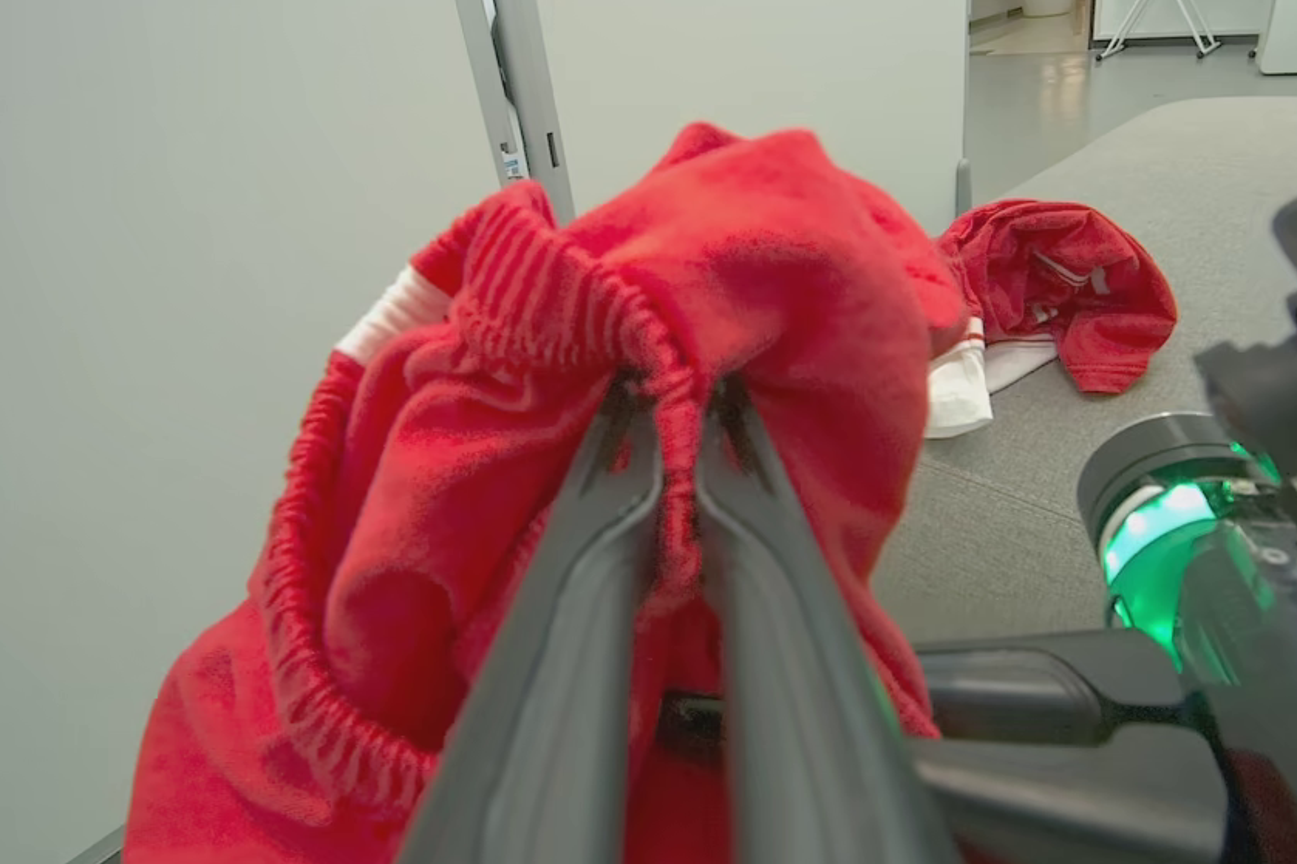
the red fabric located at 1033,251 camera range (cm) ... 46
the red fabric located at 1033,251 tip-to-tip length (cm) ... 15
